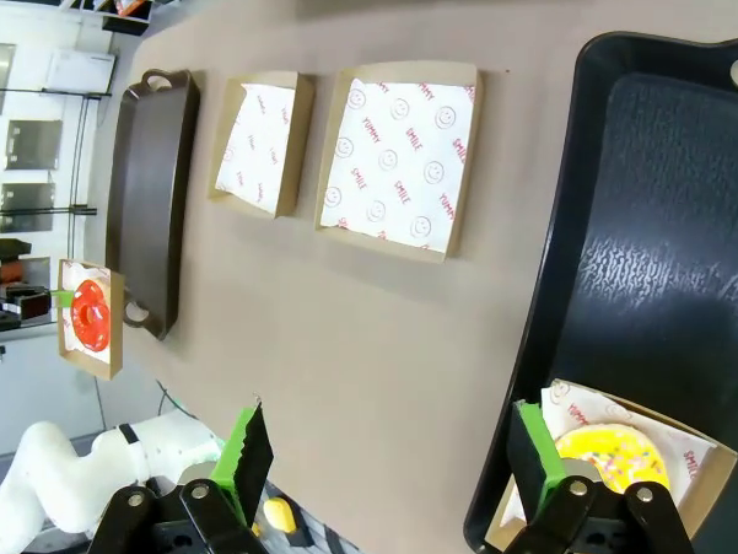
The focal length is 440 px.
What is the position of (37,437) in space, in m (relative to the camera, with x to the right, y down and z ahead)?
(-0.598, 0.281, 0.603)

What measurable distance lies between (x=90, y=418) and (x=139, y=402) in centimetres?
133.9

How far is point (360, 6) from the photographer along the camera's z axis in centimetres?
37.1

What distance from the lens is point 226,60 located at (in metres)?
0.508

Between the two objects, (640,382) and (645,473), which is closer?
(645,473)

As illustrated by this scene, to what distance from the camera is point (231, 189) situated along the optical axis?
49.4 cm

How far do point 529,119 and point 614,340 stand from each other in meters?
0.162

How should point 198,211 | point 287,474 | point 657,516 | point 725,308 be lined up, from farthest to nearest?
point 198,211 → point 287,474 → point 725,308 → point 657,516

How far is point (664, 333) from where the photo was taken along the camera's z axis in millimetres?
235

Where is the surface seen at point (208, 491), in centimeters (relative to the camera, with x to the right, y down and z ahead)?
(-3.8, 5.0, 9.1)

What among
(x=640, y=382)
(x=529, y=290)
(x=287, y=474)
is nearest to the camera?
(x=640, y=382)

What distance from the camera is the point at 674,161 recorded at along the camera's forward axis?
22.4cm

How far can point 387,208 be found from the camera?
0.363 meters

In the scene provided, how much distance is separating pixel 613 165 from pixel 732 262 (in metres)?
0.099

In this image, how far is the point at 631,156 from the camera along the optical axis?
9.51 inches

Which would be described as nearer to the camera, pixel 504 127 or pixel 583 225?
pixel 583 225

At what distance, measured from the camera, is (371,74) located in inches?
13.95

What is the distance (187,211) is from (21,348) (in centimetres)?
370.7

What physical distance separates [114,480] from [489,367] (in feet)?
2.348

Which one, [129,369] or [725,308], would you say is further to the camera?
[129,369]

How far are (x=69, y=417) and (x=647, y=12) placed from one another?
4.575m

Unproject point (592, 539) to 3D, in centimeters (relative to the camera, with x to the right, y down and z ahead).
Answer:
(5.3, 6.3, 8.4)

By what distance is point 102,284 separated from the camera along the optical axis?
48.5 centimetres
